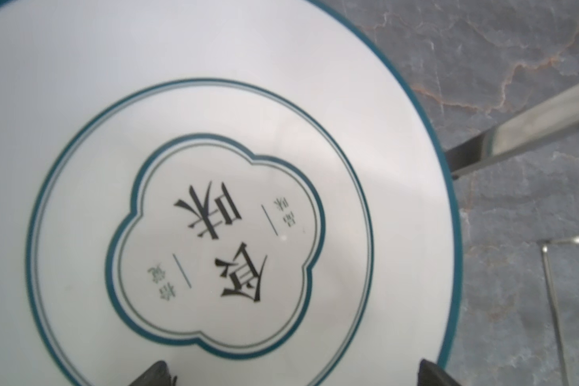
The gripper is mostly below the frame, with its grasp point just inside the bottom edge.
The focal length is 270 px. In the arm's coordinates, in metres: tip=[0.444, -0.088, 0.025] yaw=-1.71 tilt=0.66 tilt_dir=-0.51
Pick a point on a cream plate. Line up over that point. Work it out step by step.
Cream plate: at (185, 194)
Spot straight below the gripper: (283, 359)
Offset right in the picture ≈ -0.041 m
Offset up in the picture ≈ 0.063 m
Picture right, in the arm's axes = (cos(yaw), sin(yaw)) = (cos(-1.71), sin(-1.71)) = (-0.139, -0.990)
Picture up, in the arm's axes = (-sin(yaw), cos(yaw)) = (0.990, -0.139)
Move = offset right · picture right + offset up · picture up = -0.041 · (-0.139, -0.990) + 0.063 · (0.990, -0.139) = (0.068, 0.032) m
Goal = tip + move = (0.444, -0.088) + (0.068, 0.032) = (0.512, -0.056) m
Length of the move = √(0.068² + 0.032²) = 0.075 m
Already lined up (within 0.02 m)? 0.075 ≥ 0.02, so no
